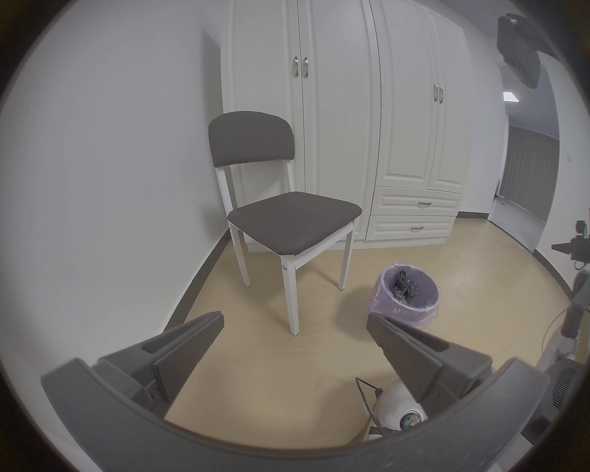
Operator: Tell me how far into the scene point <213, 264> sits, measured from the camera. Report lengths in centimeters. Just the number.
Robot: 95.9
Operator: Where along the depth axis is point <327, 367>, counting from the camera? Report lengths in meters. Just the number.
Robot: 0.456
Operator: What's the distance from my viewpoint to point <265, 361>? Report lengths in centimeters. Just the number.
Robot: 48.6
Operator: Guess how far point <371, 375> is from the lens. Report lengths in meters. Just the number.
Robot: 0.409
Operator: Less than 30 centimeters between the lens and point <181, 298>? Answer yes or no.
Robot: No
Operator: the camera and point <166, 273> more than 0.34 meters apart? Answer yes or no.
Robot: Yes
